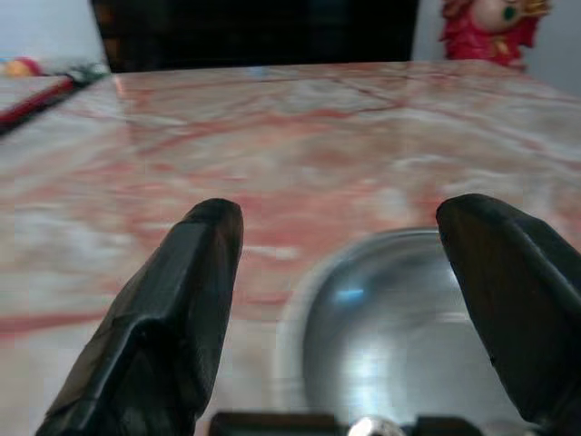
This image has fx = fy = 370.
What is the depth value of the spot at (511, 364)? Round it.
~7 centimetres
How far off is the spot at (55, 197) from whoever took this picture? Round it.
~31 centimetres
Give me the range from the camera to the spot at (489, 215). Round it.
~8 centimetres
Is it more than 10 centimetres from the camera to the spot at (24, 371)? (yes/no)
Yes
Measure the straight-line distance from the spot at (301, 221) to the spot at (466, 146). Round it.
~23 centimetres
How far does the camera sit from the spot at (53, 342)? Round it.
~18 centimetres
